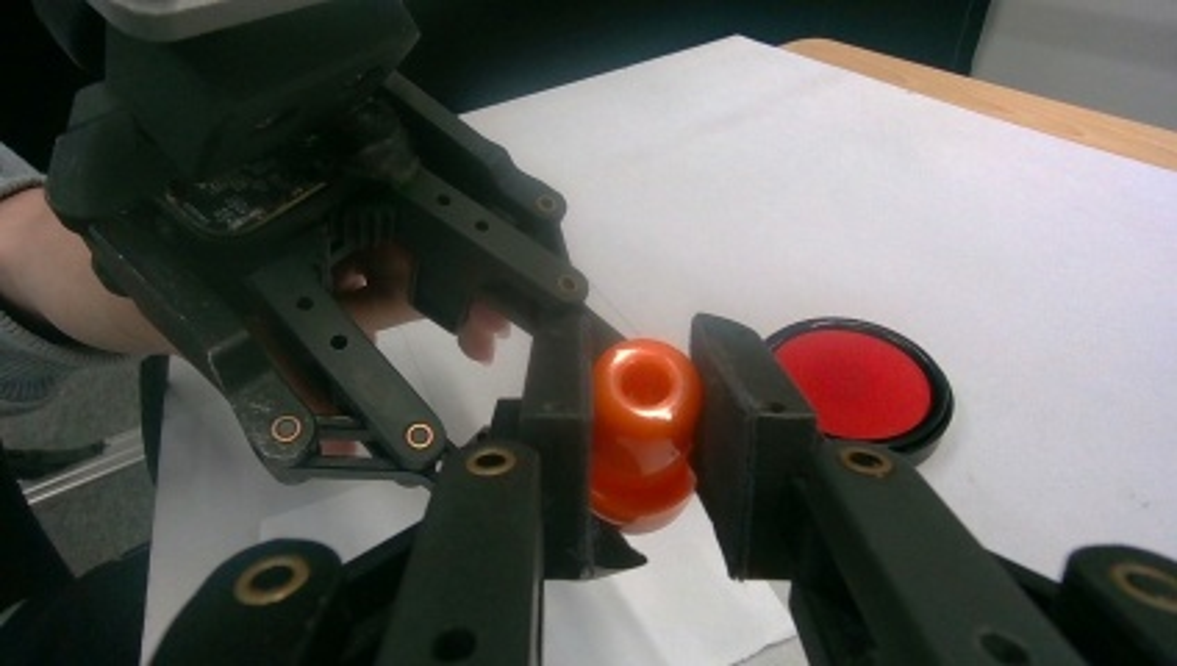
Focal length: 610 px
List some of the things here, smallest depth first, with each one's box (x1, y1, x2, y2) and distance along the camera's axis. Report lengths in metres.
1. red round disc: [774, 327, 933, 441]; 0.214 m
2. white paper sheet: [144, 39, 1177, 655]; 0.351 m

